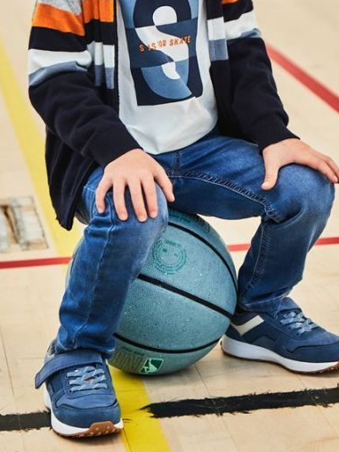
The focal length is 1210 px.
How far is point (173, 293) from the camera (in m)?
2.670
